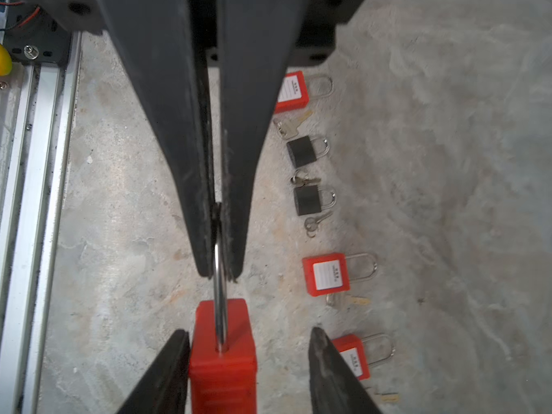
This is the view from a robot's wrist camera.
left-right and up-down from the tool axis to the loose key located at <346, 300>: 0.128 m right; 0.173 m down
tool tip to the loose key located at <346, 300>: 0.277 m
